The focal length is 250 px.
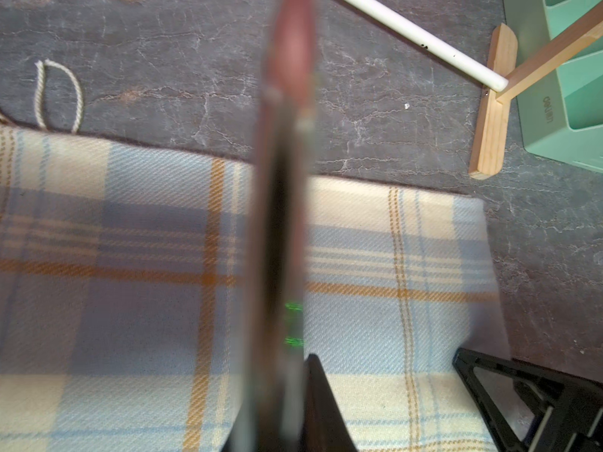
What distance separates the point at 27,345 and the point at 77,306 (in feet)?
0.096

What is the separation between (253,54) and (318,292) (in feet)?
0.732

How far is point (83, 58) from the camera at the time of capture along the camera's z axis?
8.02 inches

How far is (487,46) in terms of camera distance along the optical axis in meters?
0.347

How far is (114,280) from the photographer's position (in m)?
0.158

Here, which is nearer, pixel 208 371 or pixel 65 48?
pixel 208 371

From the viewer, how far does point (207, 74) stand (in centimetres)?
23.0

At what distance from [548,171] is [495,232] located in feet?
0.399

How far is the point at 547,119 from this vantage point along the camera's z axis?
29.8 centimetres

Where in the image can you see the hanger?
[278, 234]

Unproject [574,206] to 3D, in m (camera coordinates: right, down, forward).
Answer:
(0.320, -0.022, 0.316)

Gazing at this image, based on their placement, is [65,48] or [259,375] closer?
[259,375]

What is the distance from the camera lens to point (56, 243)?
0.153 metres

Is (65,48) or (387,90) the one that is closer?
(65,48)

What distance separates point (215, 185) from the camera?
0.617ft

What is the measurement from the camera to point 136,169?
0.572 ft

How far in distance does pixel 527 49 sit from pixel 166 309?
0.482 meters

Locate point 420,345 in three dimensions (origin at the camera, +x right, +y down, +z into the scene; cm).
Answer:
(9.2, 8.8, 20.4)
